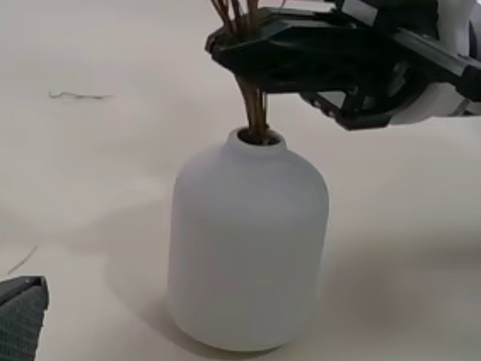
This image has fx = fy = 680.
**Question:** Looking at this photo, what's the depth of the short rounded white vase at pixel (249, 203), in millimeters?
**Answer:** 275mm

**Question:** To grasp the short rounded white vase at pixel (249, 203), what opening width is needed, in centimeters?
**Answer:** 7cm

